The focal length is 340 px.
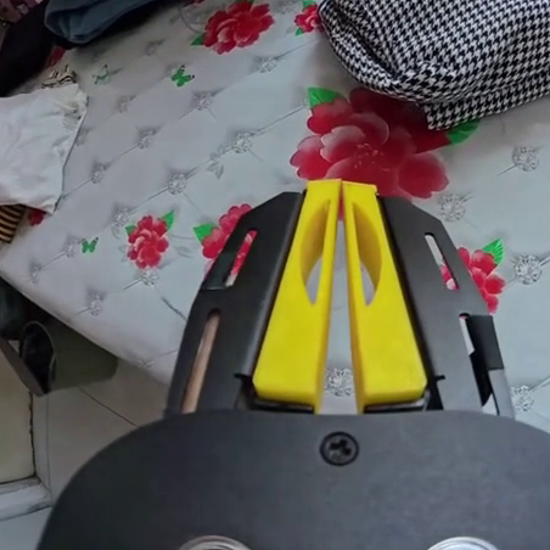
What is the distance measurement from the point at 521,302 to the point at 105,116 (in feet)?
3.019

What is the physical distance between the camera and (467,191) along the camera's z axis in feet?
1.319

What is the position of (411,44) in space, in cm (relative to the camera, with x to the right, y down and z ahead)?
(16.8, -29.1, 34.4)

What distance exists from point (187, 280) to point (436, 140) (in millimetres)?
439

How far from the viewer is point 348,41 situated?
423mm

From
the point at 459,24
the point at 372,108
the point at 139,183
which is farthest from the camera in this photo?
the point at 139,183

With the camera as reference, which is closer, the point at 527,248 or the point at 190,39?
the point at 527,248

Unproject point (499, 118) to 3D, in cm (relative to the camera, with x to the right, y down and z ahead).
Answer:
(32.5, -21.7, 38.8)

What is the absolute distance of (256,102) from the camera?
561 mm

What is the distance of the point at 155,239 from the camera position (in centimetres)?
60.1

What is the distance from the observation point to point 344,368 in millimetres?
437

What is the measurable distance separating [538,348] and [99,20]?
1170mm

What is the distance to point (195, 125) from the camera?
0.609 metres

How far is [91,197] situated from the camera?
0.699 m

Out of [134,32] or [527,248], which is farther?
[134,32]

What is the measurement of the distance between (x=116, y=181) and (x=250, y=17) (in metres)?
0.457

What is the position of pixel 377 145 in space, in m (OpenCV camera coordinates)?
(0.148, -0.187, 0.459)

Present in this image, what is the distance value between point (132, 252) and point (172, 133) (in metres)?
0.240

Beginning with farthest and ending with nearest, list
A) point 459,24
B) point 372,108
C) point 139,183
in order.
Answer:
point 139,183, point 372,108, point 459,24

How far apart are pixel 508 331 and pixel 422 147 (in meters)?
0.281

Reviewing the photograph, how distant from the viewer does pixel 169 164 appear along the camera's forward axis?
617mm

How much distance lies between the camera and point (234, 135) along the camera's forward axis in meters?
0.567
